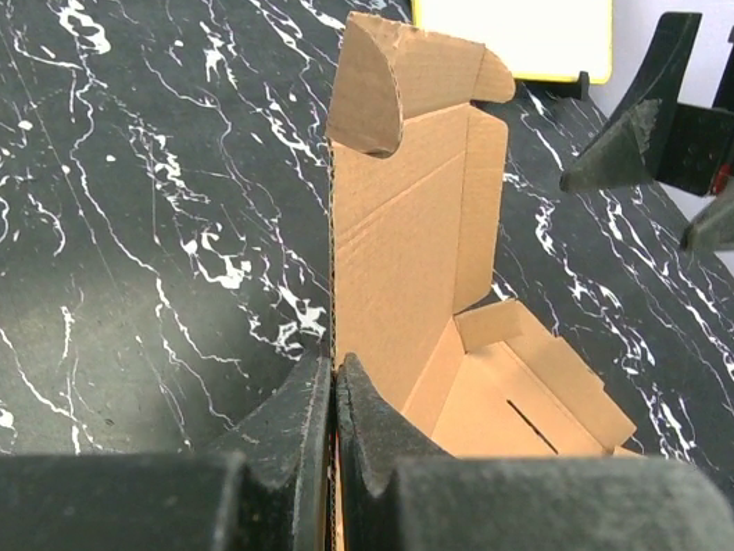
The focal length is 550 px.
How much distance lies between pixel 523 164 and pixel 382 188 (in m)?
0.386

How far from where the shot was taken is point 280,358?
1.004 ft

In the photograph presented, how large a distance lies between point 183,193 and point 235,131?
7.1 centimetres

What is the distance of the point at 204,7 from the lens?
16.92 inches

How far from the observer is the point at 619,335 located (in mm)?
460

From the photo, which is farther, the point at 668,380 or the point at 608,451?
the point at 668,380

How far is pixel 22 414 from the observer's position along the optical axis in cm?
23.2

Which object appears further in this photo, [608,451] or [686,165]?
[608,451]

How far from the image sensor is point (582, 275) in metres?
0.478

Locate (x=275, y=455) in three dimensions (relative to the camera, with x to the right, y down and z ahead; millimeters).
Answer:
(-13, 26, 77)

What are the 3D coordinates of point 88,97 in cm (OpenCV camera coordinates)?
(-17.5, -11.1, 33.5)

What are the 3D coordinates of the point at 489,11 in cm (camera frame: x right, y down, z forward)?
(11.2, -24.3, 51.6)

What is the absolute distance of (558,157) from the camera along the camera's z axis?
0.560 metres

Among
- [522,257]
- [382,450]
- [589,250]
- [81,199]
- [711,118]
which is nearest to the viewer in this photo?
[382,450]

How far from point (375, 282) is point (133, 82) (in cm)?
27.2

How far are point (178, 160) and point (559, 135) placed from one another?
1.336ft

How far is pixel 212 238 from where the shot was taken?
32.5cm

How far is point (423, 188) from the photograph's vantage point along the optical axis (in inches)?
8.83

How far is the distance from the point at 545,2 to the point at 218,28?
0.338 metres

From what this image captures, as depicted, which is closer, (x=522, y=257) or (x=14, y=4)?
(x=14, y=4)

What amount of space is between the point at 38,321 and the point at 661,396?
0.447 m

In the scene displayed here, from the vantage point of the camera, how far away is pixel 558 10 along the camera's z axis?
57.7 cm

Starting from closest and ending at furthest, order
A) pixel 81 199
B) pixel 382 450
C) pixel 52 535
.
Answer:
pixel 52 535 → pixel 382 450 → pixel 81 199
